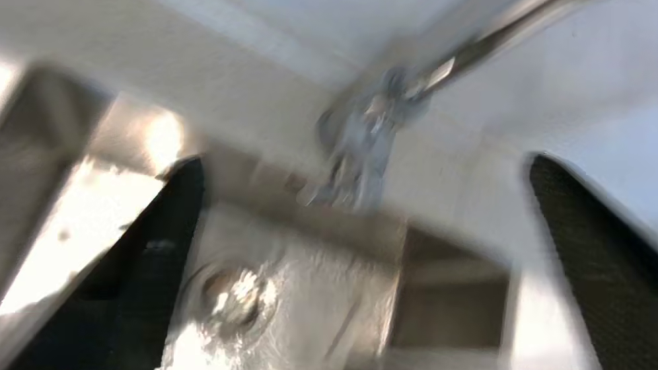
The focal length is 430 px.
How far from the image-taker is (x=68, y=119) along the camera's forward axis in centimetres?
41.7

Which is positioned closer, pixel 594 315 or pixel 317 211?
pixel 594 315

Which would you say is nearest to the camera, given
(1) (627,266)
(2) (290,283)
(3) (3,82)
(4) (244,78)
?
(1) (627,266)

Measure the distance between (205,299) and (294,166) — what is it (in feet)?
0.828

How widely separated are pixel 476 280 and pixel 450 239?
0.075 m

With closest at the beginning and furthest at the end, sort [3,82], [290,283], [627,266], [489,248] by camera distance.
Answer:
[627,266] → [3,82] → [489,248] → [290,283]

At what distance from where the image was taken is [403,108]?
1.100 feet

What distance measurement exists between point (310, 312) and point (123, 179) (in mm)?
310

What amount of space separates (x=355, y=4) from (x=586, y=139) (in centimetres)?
27.6

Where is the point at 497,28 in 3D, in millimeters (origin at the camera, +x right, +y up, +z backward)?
(99, 93, -251)

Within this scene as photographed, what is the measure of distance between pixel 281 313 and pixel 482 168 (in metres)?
0.332

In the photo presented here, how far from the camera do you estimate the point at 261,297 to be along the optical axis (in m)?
0.593

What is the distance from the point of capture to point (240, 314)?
1.890 ft

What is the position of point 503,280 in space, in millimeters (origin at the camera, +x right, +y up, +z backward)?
(206, -112, -504)

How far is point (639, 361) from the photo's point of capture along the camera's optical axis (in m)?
0.074

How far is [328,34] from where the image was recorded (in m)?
0.387

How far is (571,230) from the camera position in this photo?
9.8cm

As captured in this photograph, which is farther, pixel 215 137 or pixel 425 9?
pixel 215 137

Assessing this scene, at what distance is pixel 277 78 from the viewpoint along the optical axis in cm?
42.5

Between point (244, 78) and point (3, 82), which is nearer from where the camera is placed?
point (3, 82)

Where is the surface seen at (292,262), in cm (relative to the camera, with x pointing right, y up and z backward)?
(-5.3, -11.1, -62.0)

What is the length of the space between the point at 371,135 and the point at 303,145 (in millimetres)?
93

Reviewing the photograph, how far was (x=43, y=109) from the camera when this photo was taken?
1.220ft
